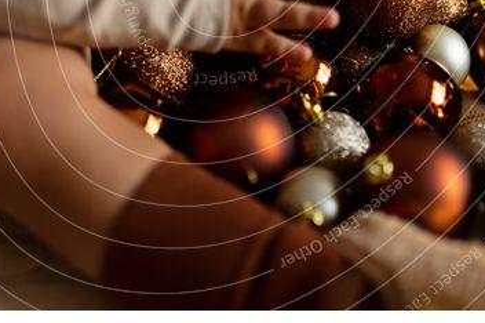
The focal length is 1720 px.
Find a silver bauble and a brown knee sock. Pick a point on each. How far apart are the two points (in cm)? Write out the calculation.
Silver bauble: pixel (335, 142), depth ≈ 84.2 cm
Brown knee sock: pixel (219, 251), depth ≈ 77.4 cm
Offset in the image plane ≈ 7.0 cm
Depth offset = 84.2 - 77.4 = 6.8 cm
Distance = sqrt(offset in the image plane^2 + depth offset^2) = sqrt(7.0^2 + 6.8^2) = 9.8 cm
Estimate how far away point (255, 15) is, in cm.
85.2
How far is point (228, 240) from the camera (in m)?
0.775
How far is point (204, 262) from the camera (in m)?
0.776
